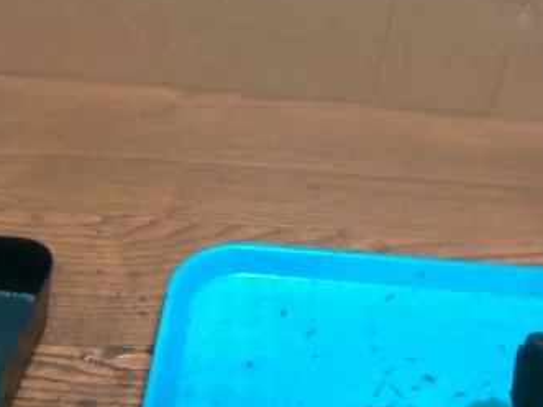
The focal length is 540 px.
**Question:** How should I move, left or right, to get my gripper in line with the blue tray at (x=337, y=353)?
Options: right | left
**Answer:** right

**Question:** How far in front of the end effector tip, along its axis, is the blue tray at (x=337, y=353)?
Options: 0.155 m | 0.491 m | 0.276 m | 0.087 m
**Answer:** 0.155 m

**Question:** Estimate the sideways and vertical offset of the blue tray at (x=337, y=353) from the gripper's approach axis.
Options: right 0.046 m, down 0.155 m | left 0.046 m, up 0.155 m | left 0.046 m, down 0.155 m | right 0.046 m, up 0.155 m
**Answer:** right 0.046 m, down 0.155 m

